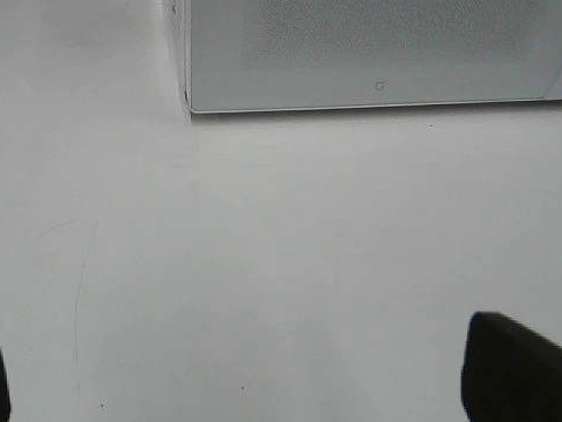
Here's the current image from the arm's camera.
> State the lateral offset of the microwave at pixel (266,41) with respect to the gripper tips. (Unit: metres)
0.030 m to the right
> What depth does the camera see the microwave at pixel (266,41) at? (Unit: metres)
0.474 m
